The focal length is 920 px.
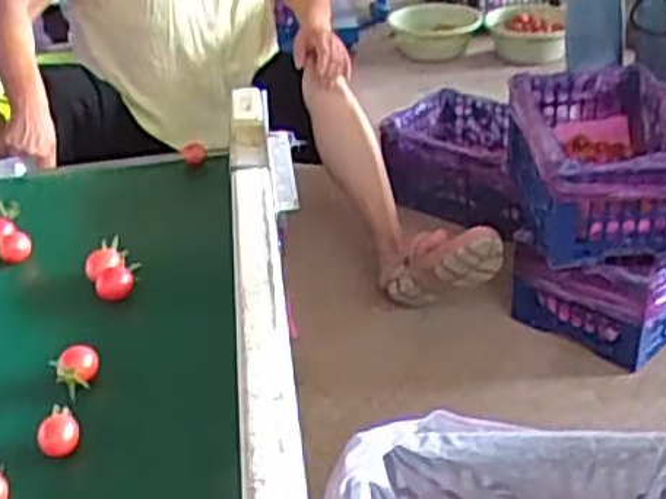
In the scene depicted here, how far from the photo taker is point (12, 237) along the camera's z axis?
846 mm

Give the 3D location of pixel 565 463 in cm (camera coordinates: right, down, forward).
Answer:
(25.6, 23.5, 101.0)

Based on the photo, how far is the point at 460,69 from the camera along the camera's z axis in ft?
7.080

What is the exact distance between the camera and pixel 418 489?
106.1cm

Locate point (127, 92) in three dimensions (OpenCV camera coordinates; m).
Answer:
(-0.422, -0.323, 1.911)

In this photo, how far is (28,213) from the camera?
1130 mm

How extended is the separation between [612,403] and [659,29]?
0.891 meters

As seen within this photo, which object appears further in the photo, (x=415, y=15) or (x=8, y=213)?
(x=415, y=15)

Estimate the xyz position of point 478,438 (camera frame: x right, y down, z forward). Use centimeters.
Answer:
(16.1, 21.0, 102.2)

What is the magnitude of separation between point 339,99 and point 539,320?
0.505 m

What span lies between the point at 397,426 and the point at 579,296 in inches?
20.87

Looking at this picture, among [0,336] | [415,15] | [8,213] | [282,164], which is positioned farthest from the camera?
[415,15]

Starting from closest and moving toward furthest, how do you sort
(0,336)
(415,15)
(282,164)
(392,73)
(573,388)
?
(0,336) < (282,164) < (573,388) < (392,73) < (415,15)

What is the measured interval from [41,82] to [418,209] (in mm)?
756

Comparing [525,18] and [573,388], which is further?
[525,18]

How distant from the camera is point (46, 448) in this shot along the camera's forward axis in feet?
2.027

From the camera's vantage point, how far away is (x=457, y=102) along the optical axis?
6.253ft

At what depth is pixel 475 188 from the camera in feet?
5.444

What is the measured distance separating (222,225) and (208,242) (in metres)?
0.032

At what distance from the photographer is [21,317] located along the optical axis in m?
0.761

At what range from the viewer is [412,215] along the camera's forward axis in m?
1.812

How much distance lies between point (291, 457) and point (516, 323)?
1.086m
